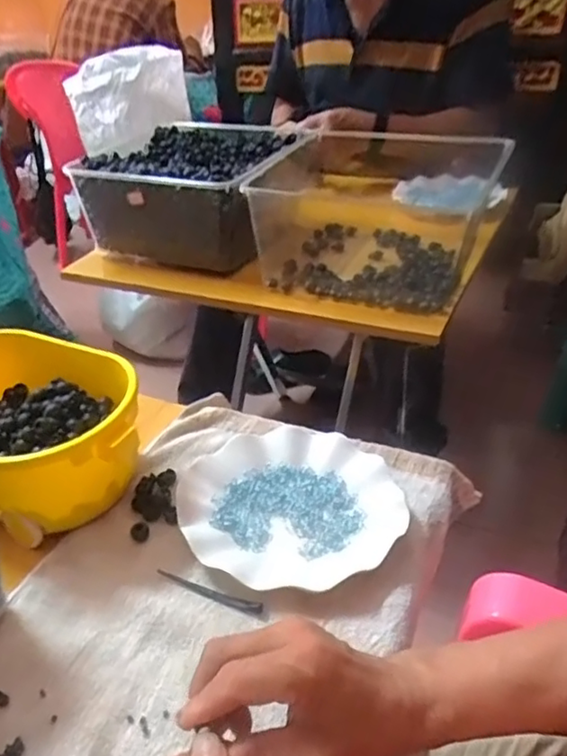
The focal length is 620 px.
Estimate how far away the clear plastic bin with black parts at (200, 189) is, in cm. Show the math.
Edge pixels: (67, 172), (305, 137)
Physical size ≈ 38.1 cm
Apparent size = sqrt((305 - 67)^2 + (172 - 137)^2) = 241 px
Distance from the camera = focal length * physical size / apparent size = 620 * 38.1 / 241 = 98.0 cm
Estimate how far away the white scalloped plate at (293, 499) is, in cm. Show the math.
Edge pixels: (176, 508), (408, 508)
Physical size ≈ 19.8 cm
Apparent size = 408 - 176 = 232 px
Distance from the camera = focal length * physical size / apparent size = 620 * 19.8 / 232 = 52.9 cm
